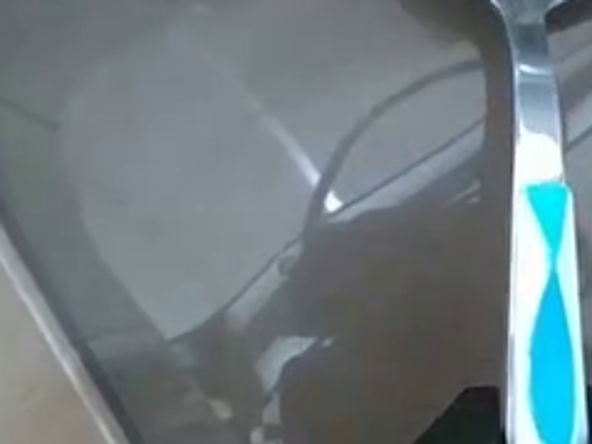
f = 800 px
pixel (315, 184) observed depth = 115 millimeters.
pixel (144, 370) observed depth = 115 millimeters.
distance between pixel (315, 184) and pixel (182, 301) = 25 millimeters.
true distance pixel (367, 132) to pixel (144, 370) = 45 millimeters.
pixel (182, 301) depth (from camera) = 116 millimeters.
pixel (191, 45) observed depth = 119 millimeters.
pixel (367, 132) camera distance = 115 millimeters.
